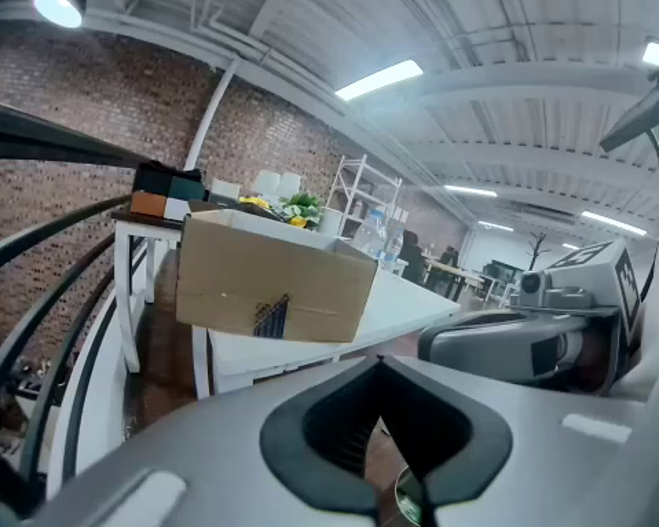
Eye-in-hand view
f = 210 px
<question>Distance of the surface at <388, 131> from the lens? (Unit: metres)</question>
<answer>3.40 m.</answer>
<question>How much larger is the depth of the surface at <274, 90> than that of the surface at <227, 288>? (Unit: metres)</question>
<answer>2.22 m.</answer>
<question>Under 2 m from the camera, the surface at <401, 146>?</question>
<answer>No.</answer>
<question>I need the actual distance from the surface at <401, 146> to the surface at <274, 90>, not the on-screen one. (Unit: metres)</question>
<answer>2.44 m.</answer>
